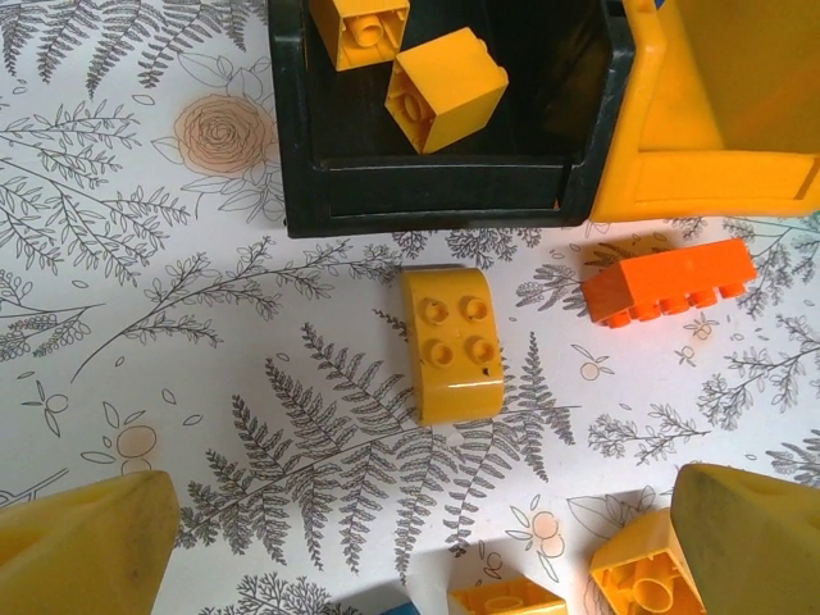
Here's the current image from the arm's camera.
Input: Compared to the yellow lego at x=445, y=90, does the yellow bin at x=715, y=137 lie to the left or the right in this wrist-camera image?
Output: right
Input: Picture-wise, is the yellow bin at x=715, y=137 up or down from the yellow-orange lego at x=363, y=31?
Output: down
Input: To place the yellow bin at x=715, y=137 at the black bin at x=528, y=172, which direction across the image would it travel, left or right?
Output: left
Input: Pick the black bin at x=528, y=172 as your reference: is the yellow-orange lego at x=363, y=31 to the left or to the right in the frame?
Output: left
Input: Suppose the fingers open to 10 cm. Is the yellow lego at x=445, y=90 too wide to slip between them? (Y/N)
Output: N
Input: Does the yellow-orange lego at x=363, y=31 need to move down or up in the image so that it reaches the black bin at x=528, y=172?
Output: down
